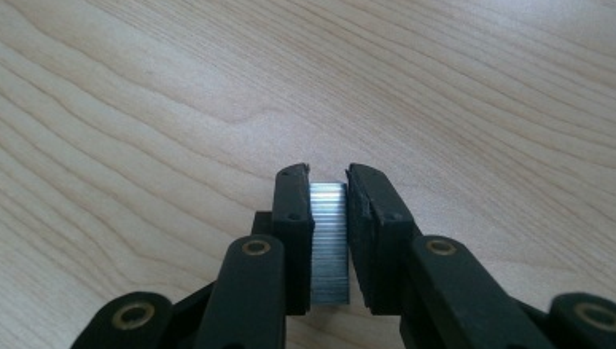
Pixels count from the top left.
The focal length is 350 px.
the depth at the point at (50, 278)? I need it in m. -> 0.111 m
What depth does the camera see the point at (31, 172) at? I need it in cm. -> 11.9 cm
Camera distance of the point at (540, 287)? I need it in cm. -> 11.0 cm
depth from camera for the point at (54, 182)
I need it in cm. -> 11.8 cm
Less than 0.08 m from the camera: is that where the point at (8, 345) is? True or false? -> false
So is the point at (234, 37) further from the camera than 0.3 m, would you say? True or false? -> false
